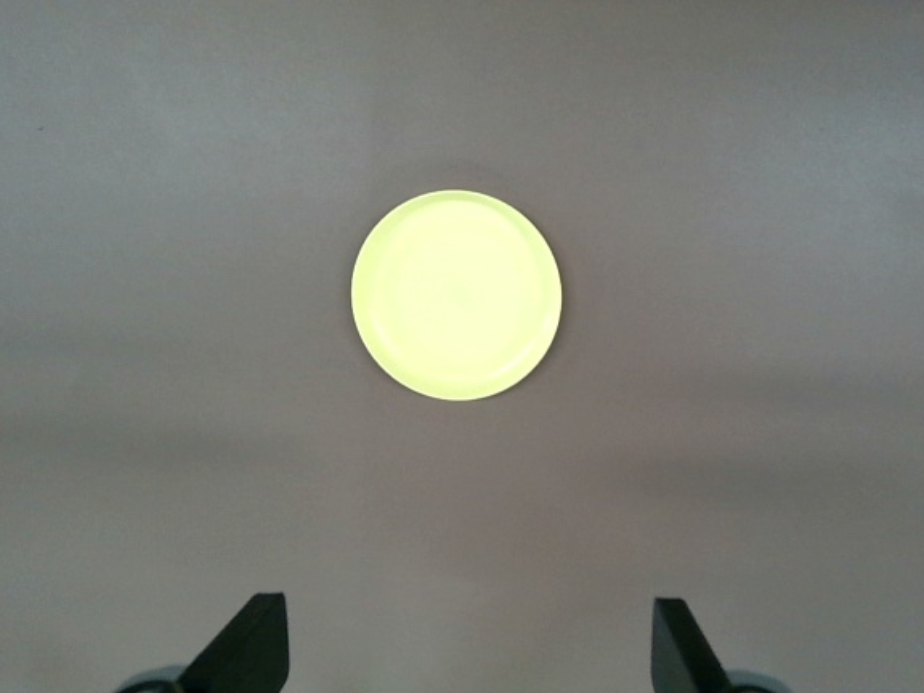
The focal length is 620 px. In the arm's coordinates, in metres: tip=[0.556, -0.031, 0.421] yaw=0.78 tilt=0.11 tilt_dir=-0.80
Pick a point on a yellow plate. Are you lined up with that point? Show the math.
Yellow plate: pixel (457, 297)
Where the gripper would land: (501, 349)
Offset right in the picture ~ -0.038 m
Offset up in the picture ~ 0.047 m
Picture right, in the arm's axes = (cos(yaw), sin(yaw)) = (cos(0.78), sin(0.78)) = (0.711, 0.703)
Picture up, in the arm's axes = (-sin(yaw), cos(yaw)) = (-0.703, 0.711)
Move = offset right * picture right + offset up * picture up = -0.038 * (0.711, 0.703) + 0.047 * (-0.703, 0.711) = (-0.060, 0.007) m
Target = tip + move = (0.556, -0.031) + (-0.060, 0.007) = (0.496, -0.024) m
Length of the move = sqrt((-0.060)**2 + 0.007**2) = 0.060 m
Lined up (within 0.02 m)? 0.060 >= 0.02, so no
